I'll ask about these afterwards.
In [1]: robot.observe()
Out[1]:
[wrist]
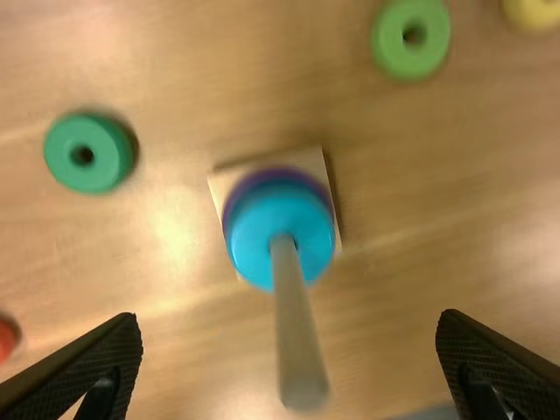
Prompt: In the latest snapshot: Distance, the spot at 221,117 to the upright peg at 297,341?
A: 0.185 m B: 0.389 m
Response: A

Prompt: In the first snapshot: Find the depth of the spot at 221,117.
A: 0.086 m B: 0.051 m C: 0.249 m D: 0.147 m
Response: C

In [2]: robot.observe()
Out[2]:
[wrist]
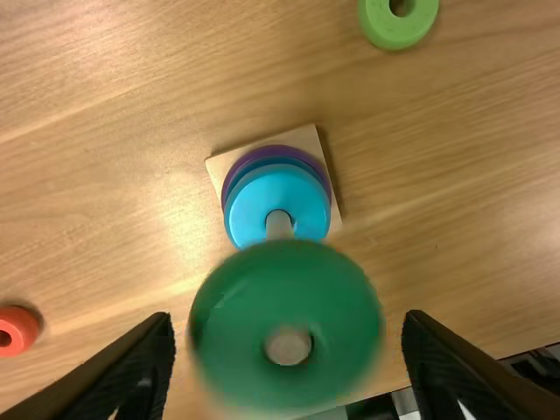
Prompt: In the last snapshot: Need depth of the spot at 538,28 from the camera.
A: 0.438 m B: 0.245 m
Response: B

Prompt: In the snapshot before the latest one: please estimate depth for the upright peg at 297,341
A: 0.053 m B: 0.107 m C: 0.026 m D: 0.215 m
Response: B

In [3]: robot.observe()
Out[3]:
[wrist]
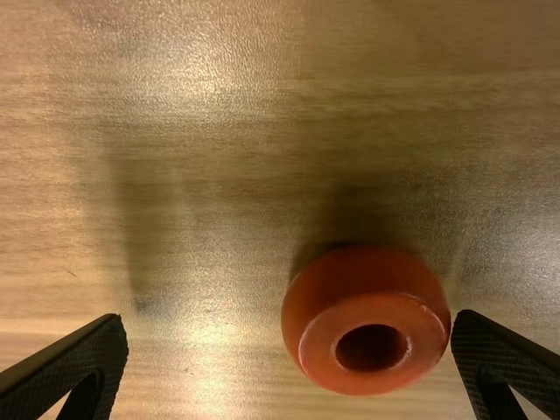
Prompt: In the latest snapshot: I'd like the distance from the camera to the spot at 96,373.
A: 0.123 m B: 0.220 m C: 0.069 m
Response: C

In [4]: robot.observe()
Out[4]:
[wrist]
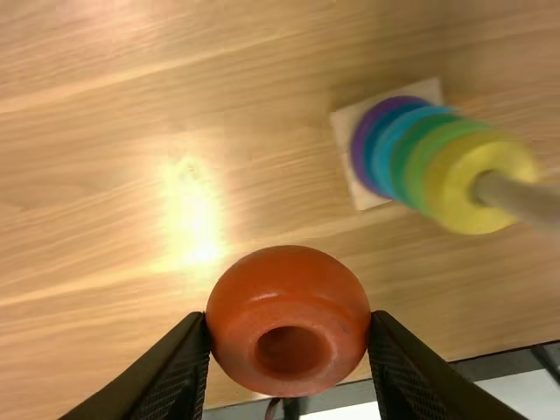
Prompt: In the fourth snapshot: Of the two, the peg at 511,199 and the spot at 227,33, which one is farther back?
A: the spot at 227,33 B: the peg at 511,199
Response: A

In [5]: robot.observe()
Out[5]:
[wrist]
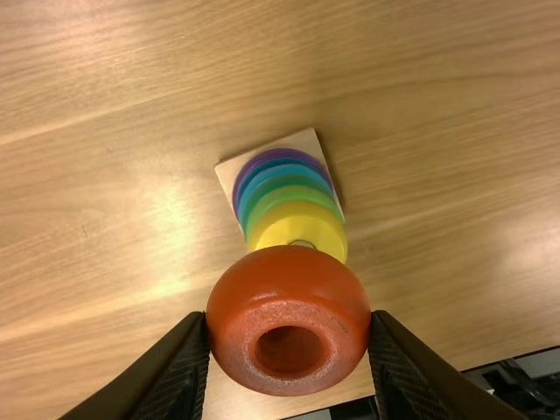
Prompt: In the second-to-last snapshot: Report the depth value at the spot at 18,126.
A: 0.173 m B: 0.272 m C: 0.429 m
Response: B

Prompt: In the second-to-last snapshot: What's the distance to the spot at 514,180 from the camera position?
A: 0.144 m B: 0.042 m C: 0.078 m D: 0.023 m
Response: A

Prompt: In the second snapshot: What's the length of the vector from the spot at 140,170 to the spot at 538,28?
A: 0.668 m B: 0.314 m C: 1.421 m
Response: B

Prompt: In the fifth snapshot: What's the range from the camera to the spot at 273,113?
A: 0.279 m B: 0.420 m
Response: A

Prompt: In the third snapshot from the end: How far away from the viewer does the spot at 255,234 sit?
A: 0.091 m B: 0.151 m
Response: A

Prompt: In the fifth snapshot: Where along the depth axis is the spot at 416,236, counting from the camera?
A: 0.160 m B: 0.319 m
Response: B

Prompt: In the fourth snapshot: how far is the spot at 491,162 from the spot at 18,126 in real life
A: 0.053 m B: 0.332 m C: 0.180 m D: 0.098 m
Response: B

